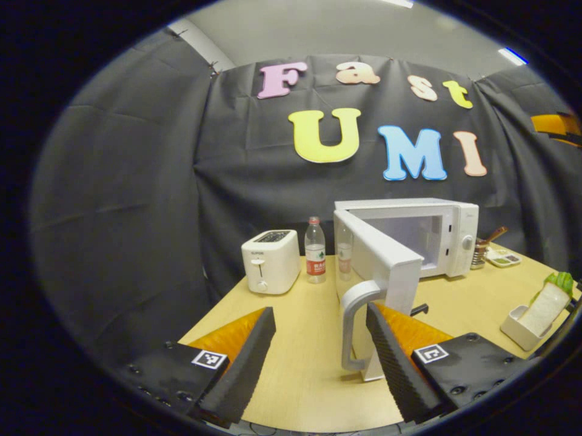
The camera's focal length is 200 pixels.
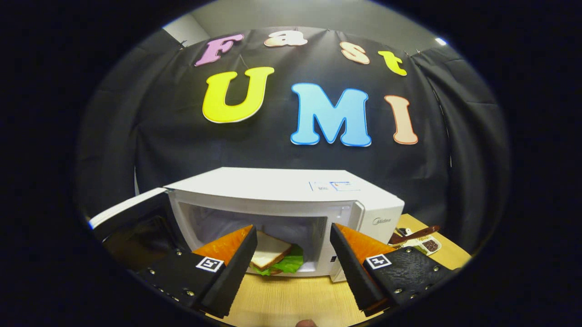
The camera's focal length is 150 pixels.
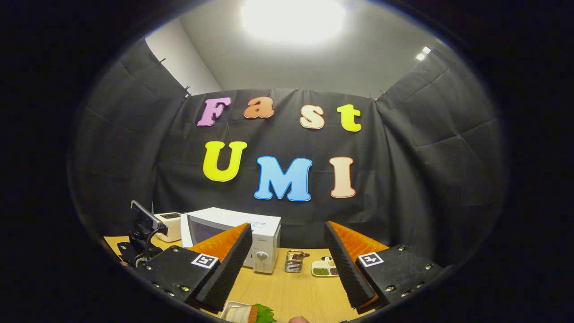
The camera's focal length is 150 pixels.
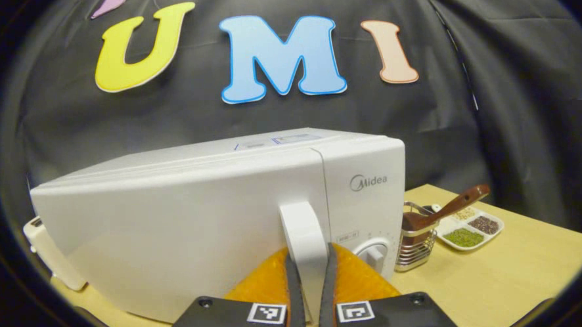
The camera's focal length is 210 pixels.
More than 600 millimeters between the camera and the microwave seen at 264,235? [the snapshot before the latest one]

Nope.

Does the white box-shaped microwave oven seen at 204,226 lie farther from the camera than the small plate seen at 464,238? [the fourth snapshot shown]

Nope.

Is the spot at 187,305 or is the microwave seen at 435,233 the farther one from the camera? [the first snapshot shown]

The spot at 187,305.

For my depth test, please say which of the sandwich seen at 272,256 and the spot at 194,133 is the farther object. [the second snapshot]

The spot at 194,133.

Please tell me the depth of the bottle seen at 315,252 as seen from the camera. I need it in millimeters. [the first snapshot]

598 millimeters.

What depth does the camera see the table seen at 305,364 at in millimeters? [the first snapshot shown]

256 millimeters.

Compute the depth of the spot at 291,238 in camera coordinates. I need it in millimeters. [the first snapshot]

635 millimeters.

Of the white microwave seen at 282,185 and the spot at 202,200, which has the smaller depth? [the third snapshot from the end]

The spot at 202,200.

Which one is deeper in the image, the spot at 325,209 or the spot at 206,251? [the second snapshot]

The spot at 325,209.

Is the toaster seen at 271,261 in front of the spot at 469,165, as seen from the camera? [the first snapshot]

Yep.

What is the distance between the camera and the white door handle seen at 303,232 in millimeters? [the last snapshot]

122 millimeters.

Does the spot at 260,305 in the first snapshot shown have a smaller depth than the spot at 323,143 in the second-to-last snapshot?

Yep.

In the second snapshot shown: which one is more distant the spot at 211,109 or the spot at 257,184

The spot at 211,109.

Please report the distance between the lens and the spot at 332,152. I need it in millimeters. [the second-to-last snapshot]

920 millimeters.

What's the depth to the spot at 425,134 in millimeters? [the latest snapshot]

606 millimeters.

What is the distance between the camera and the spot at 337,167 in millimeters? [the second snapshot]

555 millimeters.

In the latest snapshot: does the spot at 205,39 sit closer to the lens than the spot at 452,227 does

Nope.

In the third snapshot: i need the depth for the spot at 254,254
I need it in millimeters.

424 millimeters.

